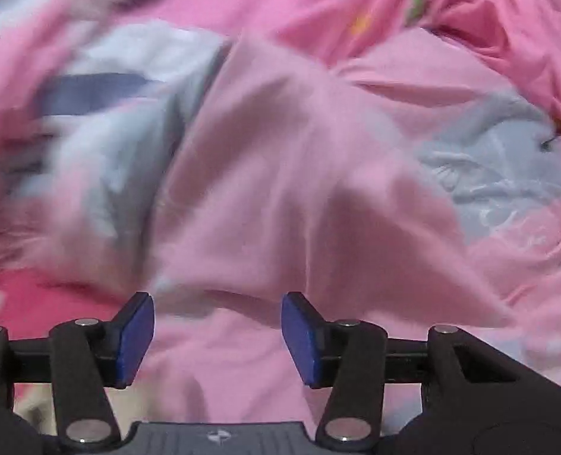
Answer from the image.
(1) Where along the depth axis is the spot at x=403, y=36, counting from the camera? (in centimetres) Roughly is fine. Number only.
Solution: 44
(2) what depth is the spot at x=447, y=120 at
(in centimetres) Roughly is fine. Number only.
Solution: 37
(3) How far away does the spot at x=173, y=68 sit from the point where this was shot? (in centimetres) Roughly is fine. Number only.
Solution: 42
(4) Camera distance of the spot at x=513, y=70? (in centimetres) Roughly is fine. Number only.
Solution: 41
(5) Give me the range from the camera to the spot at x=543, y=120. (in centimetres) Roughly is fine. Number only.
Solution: 38
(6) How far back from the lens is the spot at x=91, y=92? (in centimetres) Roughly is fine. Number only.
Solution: 43
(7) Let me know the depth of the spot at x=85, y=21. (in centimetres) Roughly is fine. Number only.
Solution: 43
